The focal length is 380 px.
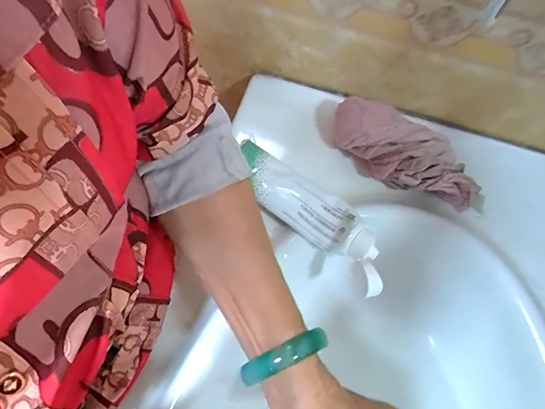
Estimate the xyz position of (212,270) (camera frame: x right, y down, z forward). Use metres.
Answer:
(-0.042, 0.046, 0.267)

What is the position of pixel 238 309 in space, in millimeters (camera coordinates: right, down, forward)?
(-23, 72, 261)

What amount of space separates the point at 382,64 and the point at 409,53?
0.034 m

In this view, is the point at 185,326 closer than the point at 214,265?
No

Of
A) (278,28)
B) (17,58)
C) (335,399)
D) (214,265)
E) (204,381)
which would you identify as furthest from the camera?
(278,28)

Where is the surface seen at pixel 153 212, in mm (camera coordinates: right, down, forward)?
(-88, 6, 282)

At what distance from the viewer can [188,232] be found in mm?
269

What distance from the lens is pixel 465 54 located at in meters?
0.359

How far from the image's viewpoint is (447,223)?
0.380m

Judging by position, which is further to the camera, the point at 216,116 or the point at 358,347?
the point at 358,347

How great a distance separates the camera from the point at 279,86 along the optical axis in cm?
46.6

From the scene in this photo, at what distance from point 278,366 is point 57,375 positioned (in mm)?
127

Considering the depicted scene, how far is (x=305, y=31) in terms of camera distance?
1.320ft

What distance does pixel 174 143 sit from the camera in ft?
0.817

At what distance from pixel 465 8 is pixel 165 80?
0.259m

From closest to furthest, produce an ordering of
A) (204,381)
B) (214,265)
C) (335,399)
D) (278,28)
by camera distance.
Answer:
(335,399)
(214,265)
(204,381)
(278,28)

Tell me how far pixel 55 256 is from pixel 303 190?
10.10 inches

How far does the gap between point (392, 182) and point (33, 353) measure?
1.103ft

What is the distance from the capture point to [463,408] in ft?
1.237

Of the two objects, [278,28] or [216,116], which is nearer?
[216,116]

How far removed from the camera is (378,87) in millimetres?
434

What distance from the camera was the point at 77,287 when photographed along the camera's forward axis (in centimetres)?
20.2

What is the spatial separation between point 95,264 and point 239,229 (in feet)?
0.304
